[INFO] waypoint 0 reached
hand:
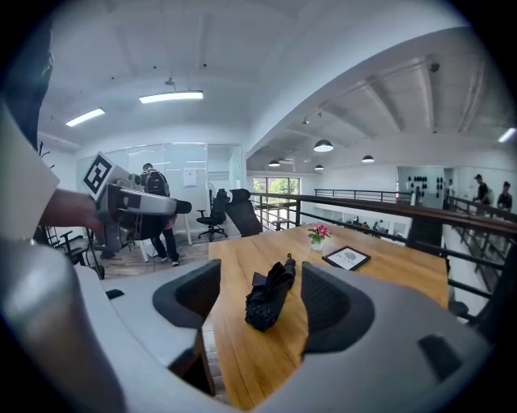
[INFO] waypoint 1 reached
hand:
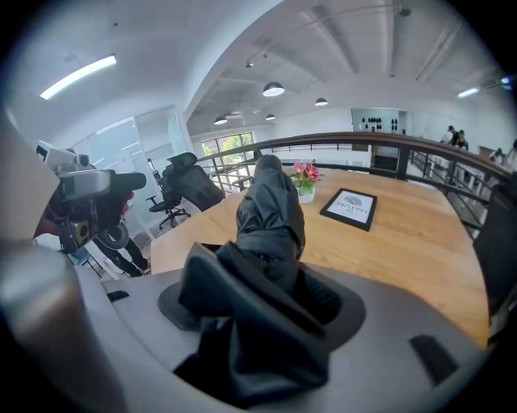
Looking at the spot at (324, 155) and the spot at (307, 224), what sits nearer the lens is the spot at (307, 224).
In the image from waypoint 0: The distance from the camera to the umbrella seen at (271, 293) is 0.26 m.
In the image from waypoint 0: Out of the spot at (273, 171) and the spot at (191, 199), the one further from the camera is the spot at (273, 171).
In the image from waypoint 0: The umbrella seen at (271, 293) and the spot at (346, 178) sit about 7.10 m from each other.
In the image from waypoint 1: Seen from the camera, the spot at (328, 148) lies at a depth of 5.04 m.
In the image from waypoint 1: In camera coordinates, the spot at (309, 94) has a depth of 4.07 m.
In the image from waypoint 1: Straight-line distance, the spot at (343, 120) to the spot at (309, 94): 1.90 m.
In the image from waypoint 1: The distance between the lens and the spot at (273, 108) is 5.27 m.
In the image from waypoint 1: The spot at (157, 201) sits 2.19 m from the camera.
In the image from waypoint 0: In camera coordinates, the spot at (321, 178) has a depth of 6.90 m.
